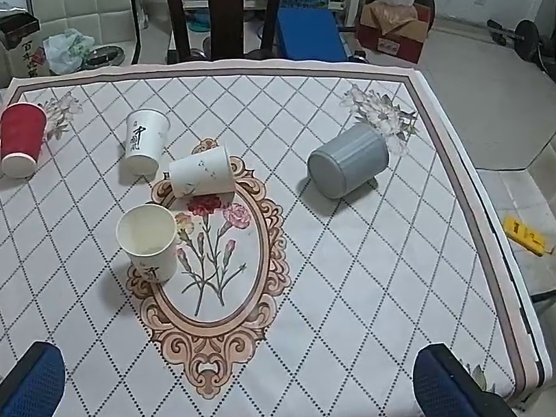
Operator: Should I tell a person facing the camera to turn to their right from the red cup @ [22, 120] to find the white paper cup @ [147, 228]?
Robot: No
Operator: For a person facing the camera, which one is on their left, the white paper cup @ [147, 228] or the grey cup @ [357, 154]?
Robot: The grey cup
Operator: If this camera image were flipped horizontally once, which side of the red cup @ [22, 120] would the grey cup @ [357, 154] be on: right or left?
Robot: Left
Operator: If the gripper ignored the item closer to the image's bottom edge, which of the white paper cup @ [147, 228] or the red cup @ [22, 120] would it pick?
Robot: The red cup
